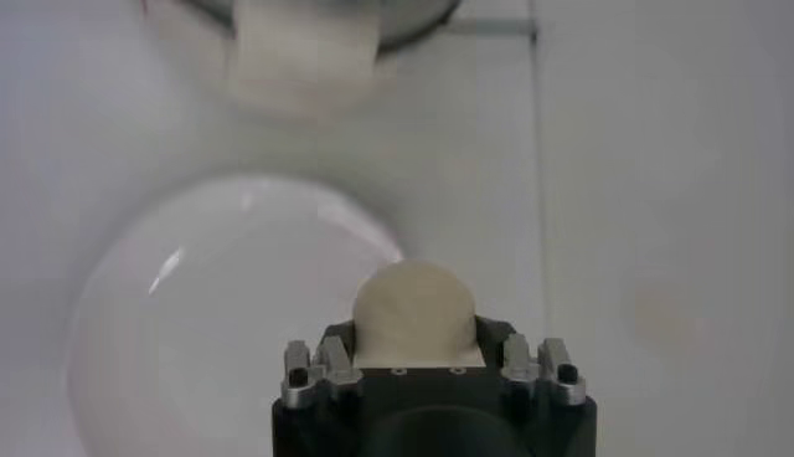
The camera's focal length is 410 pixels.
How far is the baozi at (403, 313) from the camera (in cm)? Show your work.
Real size ≈ 6.7 cm
Edges: (352, 315), (475, 312)
Apparent size = √((475 − 352)² + (315 − 312)²) = 123 px
Distance = focal length × real size / apparent size = 410 × 6.7 / 123 = 22.3 cm
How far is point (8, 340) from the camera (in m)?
0.32
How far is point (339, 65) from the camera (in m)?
0.24
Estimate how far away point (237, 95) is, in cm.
28.4
